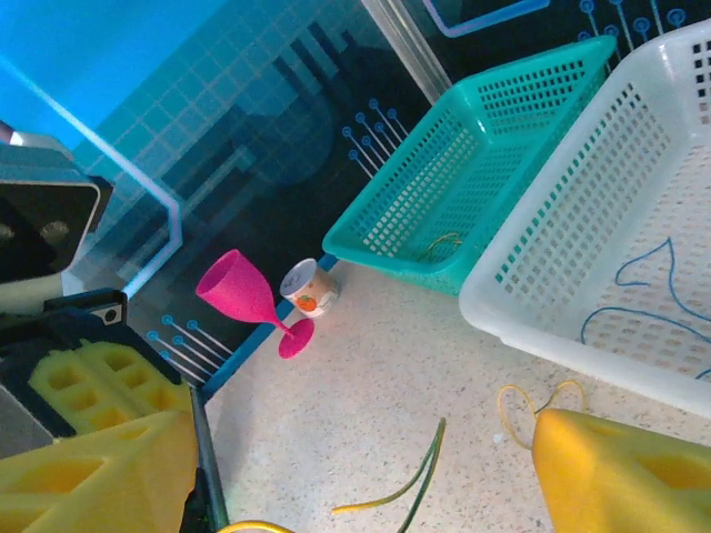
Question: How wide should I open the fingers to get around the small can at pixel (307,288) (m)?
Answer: 0.091 m

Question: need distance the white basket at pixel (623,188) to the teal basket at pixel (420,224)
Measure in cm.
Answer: 28.9 cm

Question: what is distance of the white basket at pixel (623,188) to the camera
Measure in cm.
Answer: 40.7 cm

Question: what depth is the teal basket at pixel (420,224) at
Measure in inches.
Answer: 25.6 in

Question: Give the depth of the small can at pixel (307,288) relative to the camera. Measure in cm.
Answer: 65.2 cm

